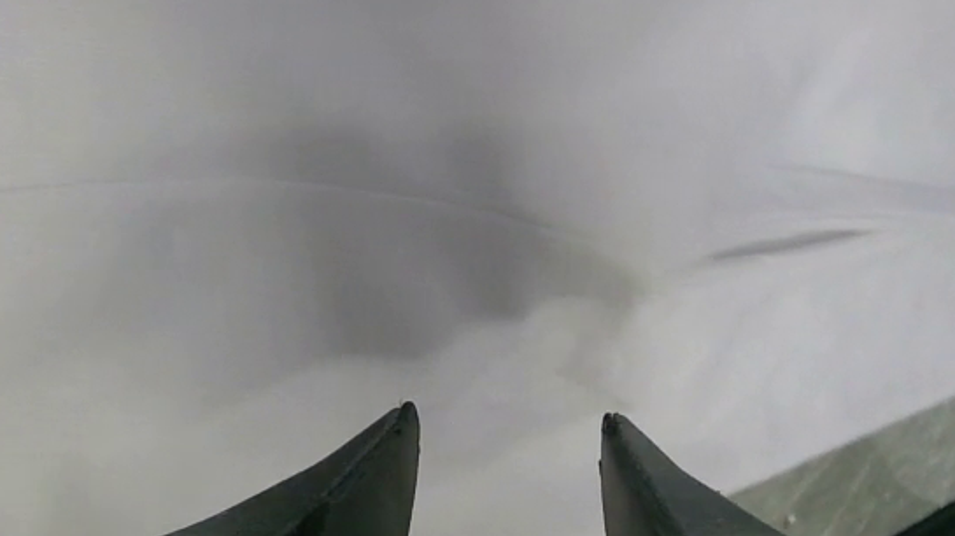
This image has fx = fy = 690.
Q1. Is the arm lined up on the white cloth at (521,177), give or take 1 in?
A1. yes

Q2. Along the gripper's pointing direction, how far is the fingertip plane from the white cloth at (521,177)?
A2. 7 cm ahead.

